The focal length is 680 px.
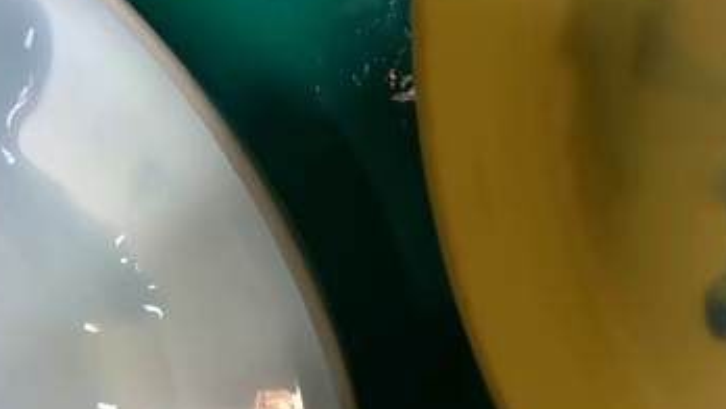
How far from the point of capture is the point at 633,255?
0.277ft

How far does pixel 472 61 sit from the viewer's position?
0.081 m

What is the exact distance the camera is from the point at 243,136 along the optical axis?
9.2cm

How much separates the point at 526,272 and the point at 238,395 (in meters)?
0.045

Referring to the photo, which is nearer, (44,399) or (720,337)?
(720,337)

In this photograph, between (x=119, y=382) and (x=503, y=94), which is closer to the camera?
(x=503, y=94)

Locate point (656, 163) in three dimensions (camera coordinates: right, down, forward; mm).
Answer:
(35, -5, 82)

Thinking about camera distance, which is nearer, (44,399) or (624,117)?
(624,117)

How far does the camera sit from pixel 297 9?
0.284ft

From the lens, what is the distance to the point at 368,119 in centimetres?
8.8

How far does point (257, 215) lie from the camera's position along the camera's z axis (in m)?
0.092

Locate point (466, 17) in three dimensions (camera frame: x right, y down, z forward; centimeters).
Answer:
(1.2, -2.2, 8.0)

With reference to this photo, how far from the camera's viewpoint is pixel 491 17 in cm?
8.0

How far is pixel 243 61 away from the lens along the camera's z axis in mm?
90

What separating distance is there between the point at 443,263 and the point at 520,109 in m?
0.022

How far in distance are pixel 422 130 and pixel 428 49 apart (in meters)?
0.010

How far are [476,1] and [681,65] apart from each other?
0.081ft

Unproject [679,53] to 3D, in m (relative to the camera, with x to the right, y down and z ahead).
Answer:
(0.036, -0.017, 0.078)

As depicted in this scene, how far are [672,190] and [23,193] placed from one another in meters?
0.088

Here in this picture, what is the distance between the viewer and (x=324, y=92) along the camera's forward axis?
0.088 metres
